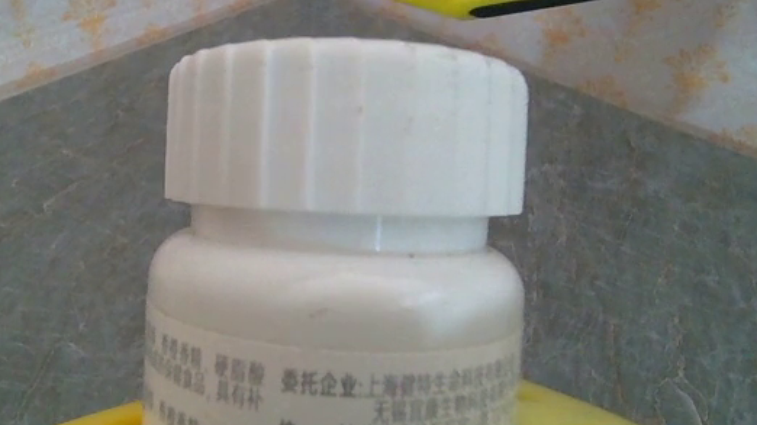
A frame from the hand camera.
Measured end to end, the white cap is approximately 4.0 centimeters.
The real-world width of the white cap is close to 1.6 centimeters.
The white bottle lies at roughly 5.1 centimeters from the camera.
